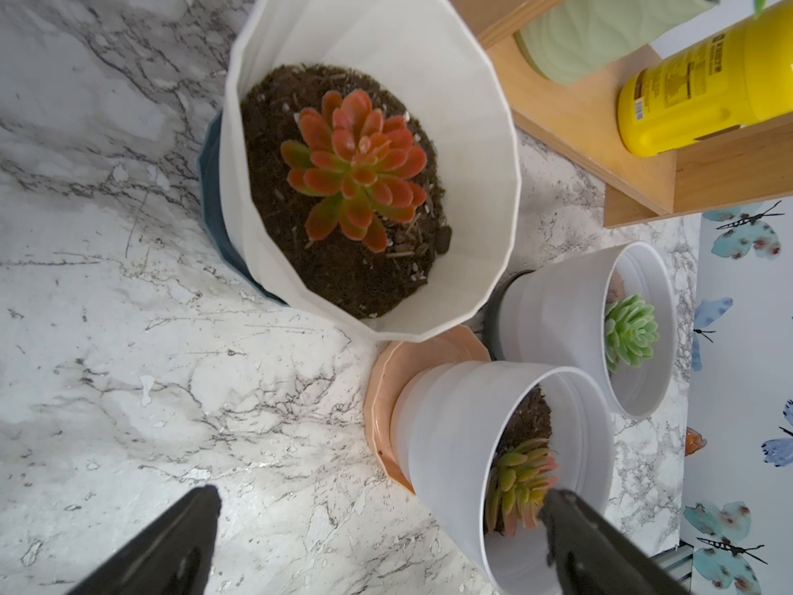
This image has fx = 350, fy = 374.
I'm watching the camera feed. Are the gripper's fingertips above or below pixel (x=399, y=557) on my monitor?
In the image, the gripper's fingertips are above pixel (x=399, y=557).
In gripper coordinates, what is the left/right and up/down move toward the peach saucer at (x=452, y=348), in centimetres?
The alignment correction needed for the peach saucer at (x=452, y=348) in gripper coordinates is 6.5 centimetres to the right and 8.0 centimetres down.
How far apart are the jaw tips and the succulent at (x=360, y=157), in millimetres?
Approximately 120 millimetres.
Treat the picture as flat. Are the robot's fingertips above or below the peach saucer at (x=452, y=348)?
The robot's fingertips appear below the peach saucer at (x=452, y=348) in the picture.
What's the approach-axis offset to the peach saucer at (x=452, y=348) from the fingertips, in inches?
Approximately 7.8 inches.
